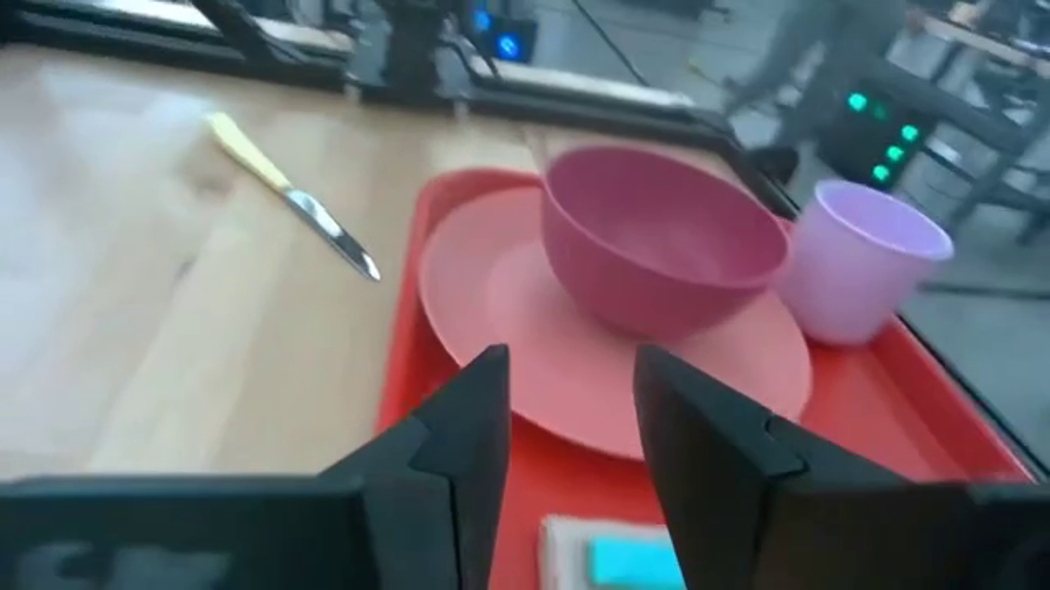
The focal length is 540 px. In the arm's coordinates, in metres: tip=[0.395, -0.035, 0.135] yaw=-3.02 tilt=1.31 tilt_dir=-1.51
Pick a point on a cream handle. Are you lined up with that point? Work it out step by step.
Cream handle: pixel (232, 138)
Where the gripper would land if lowered vertically: below the picture
Error right in the picture ≈ -0.215 m
Error up in the picture ≈ 0.318 m
Picture right, in the arm's axes = (cos(yaw), sin(yaw)) = (cos(-3.02), sin(-3.02)) = (-0.993, -0.121)
Picture up, in the arm's axes = (-sin(yaw), cos(yaw)) = (0.121, -0.993)
Move = error right × picture right + error up × picture up = -0.215 × (-0.993, -0.121) + 0.318 × (0.121, -0.993) = (0.252, -0.290) m
New position = tip + move = (0.395, -0.035) + (0.252, -0.290) = (0.647, -0.325) m
Distance to move = √(0.252² + (-0.290)²) = 0.384 m
Lined up (within 0.02 m)? 0.384 ≥ 0.02, so no
